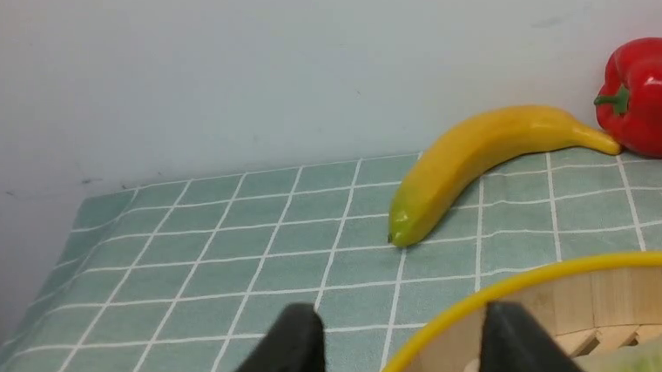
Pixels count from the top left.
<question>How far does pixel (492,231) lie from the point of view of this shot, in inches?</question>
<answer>19.0 in</answer>
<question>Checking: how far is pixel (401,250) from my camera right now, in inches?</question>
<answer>19.3 in</answer>
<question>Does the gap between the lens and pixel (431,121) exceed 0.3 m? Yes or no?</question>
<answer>Yes</answer>
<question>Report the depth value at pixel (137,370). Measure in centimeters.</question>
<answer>45.0 cm</answer>
